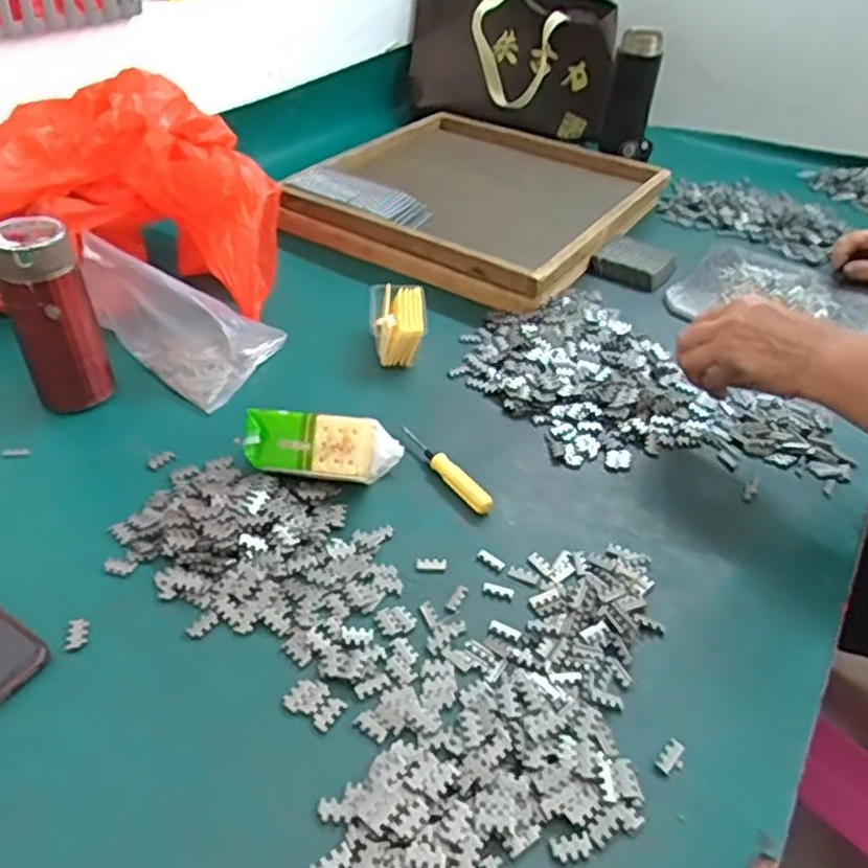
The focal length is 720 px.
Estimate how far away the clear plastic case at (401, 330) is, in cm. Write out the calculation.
Opposite edges: (398, 286), (398, 368)
True span across the line of sight ≈ 8.6 cm
Span in the image = 368 − 286 = 82 px
Depth = focal length × true span / span in the image = 720 × 8.6 / 82 = 75.5 cm
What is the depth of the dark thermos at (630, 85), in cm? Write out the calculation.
Opposite edges: (640, 27), (622, 155)
True span across the line of sight ≈ 18.9 cm
Span in the image = √((640 − 622)² + (155 − 27)²) = 129 px
Depth = focal length × true span / span in the image = 720 × 18.9 / 129 = 105.5 cm
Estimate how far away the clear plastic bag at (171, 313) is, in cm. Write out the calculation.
Opposite edges: (81, 238), (285, 343)
True span across the line of sight ≈ 22.5 cm
Span in the image = √((285 − 81)² + (343 − 238)²) = 229 px
Depth = focal length × true span / span in the image = 720 × 22.5 / 229 = 70.7 cm
